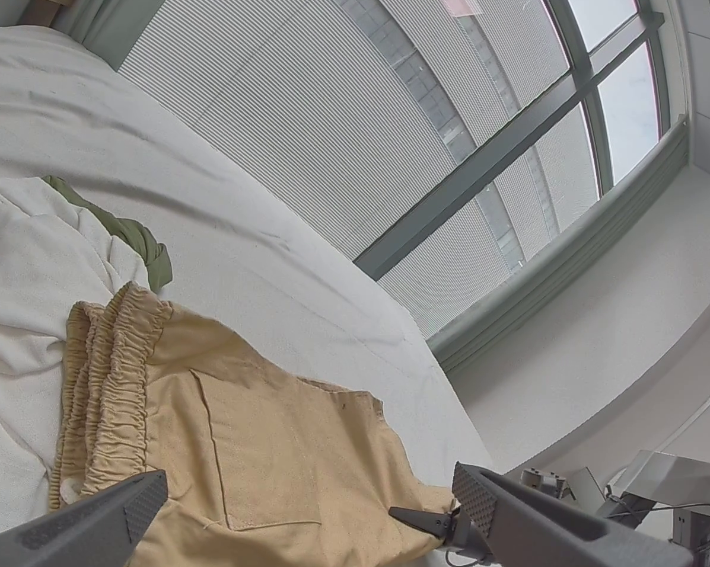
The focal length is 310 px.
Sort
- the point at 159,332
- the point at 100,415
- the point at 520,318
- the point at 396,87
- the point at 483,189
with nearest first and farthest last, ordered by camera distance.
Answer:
the point at 100,415, the point at 159,332, the point at 396,87, the point at 483,189, the point at 520,318

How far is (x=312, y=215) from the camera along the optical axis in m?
1.32

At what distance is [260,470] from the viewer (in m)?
0.17

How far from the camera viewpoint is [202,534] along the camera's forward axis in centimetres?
10.6

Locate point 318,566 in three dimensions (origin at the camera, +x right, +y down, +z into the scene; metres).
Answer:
(-0.017, 0.181, 0.148)

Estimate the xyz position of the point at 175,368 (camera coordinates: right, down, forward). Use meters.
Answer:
(-0.108, 0.051, 0.161)

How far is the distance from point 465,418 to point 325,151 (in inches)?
46.05

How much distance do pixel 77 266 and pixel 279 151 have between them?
1.08 meters

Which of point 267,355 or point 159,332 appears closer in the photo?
point 159,332

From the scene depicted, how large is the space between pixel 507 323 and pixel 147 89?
7.252ft

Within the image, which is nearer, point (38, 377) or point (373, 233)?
point (38, 377)

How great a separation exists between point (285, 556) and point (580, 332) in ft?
7.24

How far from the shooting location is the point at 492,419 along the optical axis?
1830 millimetres

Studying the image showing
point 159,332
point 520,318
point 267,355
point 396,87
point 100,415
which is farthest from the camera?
point 520,318

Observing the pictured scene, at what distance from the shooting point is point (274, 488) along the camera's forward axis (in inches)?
6.61

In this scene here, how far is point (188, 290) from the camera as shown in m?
0.32

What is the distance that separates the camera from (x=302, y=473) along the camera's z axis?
0.664ft

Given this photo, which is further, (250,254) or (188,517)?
(250,254)

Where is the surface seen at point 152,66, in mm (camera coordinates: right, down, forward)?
(-631, -752, 770)

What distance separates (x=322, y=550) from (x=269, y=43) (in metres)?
1.27

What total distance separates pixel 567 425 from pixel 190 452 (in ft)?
6.97

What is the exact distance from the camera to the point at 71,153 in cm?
28.3

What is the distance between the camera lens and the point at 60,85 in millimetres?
352
